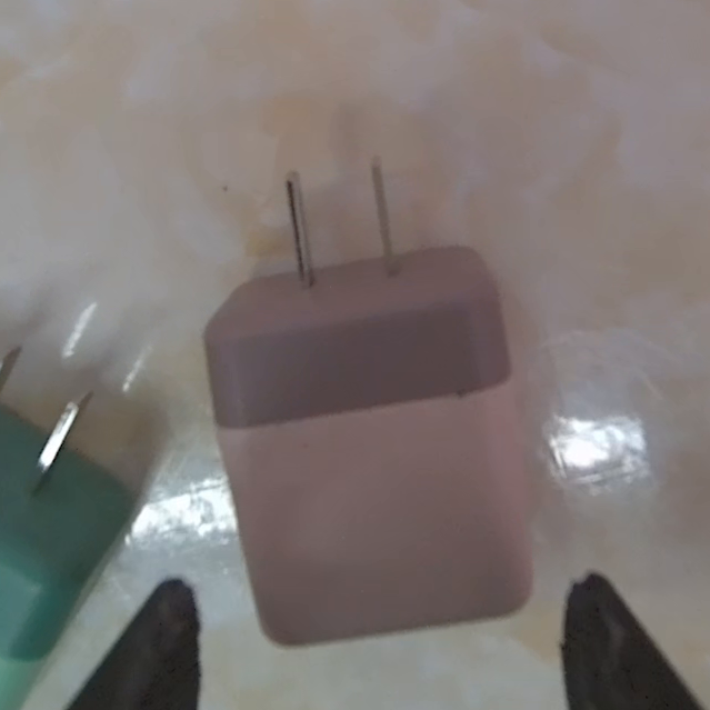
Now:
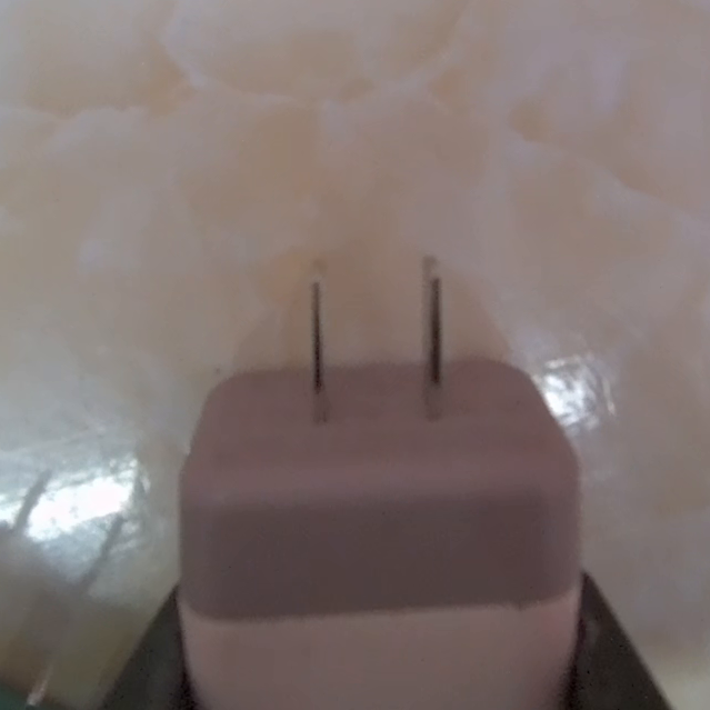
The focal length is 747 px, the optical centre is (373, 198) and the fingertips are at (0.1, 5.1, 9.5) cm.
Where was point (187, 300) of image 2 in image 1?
[205, 129]
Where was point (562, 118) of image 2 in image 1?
out of view
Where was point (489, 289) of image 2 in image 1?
[441, 128]
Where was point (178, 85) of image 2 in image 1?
out of view
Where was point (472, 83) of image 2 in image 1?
out of view
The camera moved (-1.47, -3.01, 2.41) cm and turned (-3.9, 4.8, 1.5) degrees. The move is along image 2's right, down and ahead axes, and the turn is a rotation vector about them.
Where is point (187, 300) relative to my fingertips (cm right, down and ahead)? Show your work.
In image 1: (205, 129)
Lens distortion: small
Corrected for the turn = (205, 129) rotated by (3.9, -4.8, -1.5) degrees = (134, 81)
Shift in y = 81 - 300 = -219 px
Pixels from centre = 81 - 198 = -117 px
Depth = (focal length * move down - pixels from centre * move ahead) / shift = (747 * (-3.01) - (-117) * 2.41) / (-219) = (-2248.47 - (-281.97)) / (-219) = -1966.5 / (-219) = 9.0 cm
Right of the camera = (x - centre x) * depth / focal length = (187 - 373) * 9.0 / 747 = -2.2 cm
Down from the camera = (y - centre y) * depth / focal length = (300 - 198) * 9.0 / 747 = 1.2 cm
From the fingertips = (right, down, depth) - fingertips = (-2.2, 1.2, 9.0) - (0.1, 5.1, 9.5) = (-2.3, -3.9, -0.5) cm
If I closed now, would that point be between the fingertips? no
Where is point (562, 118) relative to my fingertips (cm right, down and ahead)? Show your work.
In image 1: out of view, so can't triangulate
Depth by eye ~ 9.4 cm
Right of the camera = (x - centre x) * depth / focal length = (562 - 373) * 9.4 / 747 = 2.4 cm
Down from the camera = (y - centre y) * depth / focal length = (118 - 198) * 9.4 / 747 = -1.0 cm
From the fingertips = (right, down, depth) - fingertips = (2.4, -1.0, 9.4) - (0.1, 5.1, 9.5) = (2.3, -6.1, -0.1) cm
If I closed now, would that point be between the fingertips? no
